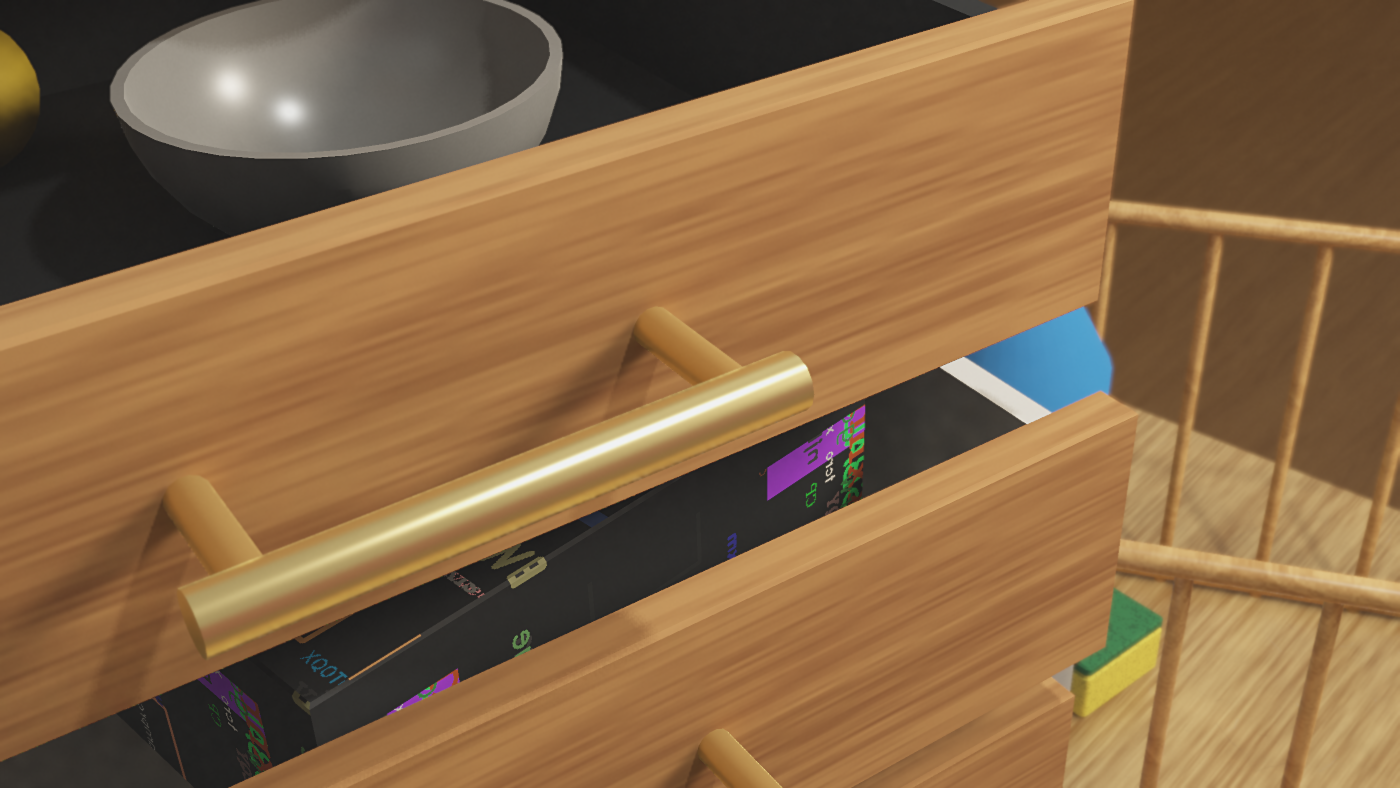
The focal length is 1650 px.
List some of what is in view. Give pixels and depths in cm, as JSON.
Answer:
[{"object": "bowl", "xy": [333, 101], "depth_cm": 44.2}]

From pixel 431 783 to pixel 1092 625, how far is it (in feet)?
0.594

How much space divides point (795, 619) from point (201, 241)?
0.589 feet

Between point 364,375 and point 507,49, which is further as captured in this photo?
point 507,49

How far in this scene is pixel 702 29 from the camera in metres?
0.458

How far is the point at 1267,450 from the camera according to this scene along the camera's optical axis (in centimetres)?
259.5

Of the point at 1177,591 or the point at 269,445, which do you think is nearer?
the point at 269,445

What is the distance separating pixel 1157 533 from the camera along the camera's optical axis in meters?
0.928

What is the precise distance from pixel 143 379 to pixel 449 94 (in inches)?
8.16

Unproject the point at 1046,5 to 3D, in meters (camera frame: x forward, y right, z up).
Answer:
(0.332, 0.070, 0.078)

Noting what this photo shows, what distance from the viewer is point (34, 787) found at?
1.259 feet

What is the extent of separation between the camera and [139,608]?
0.266 metres

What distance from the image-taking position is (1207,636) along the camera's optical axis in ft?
2.809

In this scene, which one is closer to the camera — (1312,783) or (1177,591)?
(1177,591)

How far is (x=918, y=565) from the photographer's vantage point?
354 millimetres

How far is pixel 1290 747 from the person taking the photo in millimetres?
598

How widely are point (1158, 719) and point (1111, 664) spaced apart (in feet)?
0.654

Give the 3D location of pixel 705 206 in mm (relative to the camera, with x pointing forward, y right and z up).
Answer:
(296, 1, 34)
